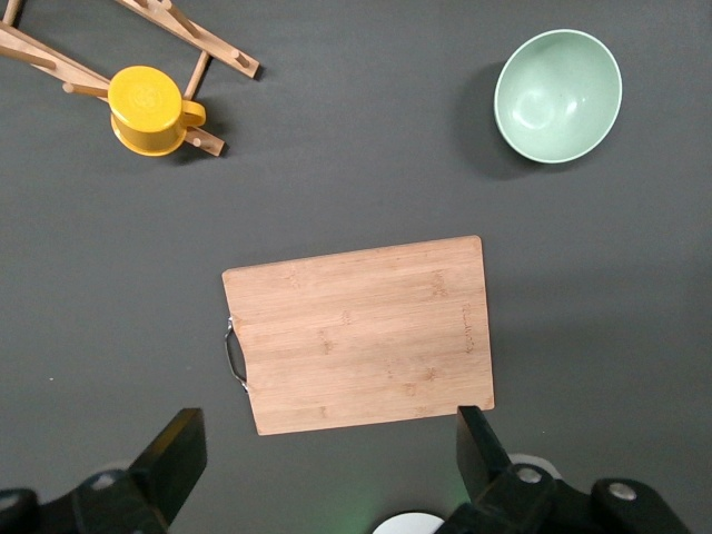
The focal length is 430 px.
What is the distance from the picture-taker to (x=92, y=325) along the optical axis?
0.584 meters

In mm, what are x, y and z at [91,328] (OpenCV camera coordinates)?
(-366, 78, 585)

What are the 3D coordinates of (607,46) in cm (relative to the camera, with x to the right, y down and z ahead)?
(28.6, -26.0, 49.1)

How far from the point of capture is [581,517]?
9.8 cm

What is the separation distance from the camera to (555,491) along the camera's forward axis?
0.331 feet

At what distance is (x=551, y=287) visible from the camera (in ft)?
1.820

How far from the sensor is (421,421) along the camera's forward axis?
60.0cm

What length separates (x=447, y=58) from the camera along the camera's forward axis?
0.499 metres

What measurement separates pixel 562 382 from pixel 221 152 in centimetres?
53.7

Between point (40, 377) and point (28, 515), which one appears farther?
point (40, 377)

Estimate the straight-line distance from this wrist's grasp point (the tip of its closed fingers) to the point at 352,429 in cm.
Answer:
47.1

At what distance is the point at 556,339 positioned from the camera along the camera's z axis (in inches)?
22.43

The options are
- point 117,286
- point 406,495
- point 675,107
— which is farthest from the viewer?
point 406,495

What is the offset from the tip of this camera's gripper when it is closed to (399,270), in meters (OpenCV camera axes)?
(0.061, -0.063, 0.377)

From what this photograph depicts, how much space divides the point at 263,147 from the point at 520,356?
0.429 meters

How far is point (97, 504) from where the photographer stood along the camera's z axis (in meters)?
0.096

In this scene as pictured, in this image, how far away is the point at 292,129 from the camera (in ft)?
1.709

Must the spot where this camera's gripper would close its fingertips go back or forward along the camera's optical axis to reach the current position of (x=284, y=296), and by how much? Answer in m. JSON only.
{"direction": "forward", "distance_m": 0.389}

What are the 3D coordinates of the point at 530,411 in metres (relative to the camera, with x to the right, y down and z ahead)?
(0.236, 0.193, 0.594)

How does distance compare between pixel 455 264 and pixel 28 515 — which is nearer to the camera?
pixel 28 515

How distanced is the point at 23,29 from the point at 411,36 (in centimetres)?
45.2

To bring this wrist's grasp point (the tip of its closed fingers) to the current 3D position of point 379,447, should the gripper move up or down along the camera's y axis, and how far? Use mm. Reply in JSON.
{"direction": "down", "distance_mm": 188}

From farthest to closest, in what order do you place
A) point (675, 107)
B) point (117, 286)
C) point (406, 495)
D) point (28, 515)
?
point (406, 495)
point (117, 286)
point (675, 107)
point (28, 515)

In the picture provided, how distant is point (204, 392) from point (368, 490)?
27.7cm

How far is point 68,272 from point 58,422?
8.98 inches

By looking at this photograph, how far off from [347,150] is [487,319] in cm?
27.7

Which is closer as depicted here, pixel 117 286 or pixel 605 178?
pixel 605 178
